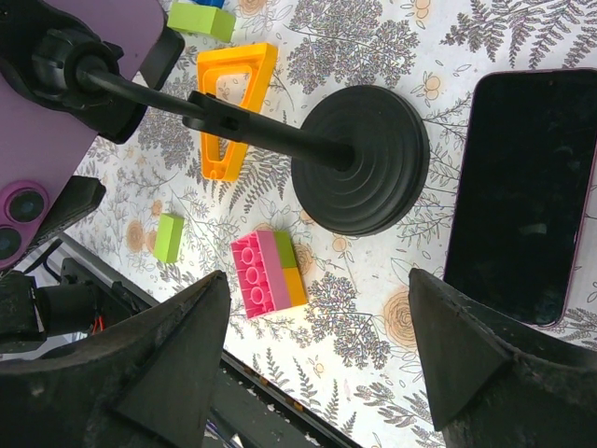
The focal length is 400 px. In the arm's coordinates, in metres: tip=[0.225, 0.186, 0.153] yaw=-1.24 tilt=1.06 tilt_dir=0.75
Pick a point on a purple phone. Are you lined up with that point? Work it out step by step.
Purple phone: at (5, 147)
Spot straight below the gripper: (447, 265)
Offset right in the image: about -0.100 m
Offset up in the image: about 0.051 m
Image right, in the arm's axes = (cos(yaw), sin(yaw)) = (cos(-1.24), sin(-1.24)) = (0.325, -0.946)
Image up, in the arm's axes = (-sin(yaw), cos(yaw)) = (0.946, 0.325)
Move = offset right * image right + offset up * image up = -0.100 * (0.325, -0.946) + 0.051 * (0.946, 0.325) = (0.016, 0.111) m
Target = tip + move = (0.225, 0.186) + (0.016, 0.111) = (0.241, 0.297) m
Length of the move = sqrt(0.016^2 + 0.111^2) = 0.112 m
Lined up (within 0.02 m)? 0.112 >= 0.02, so no
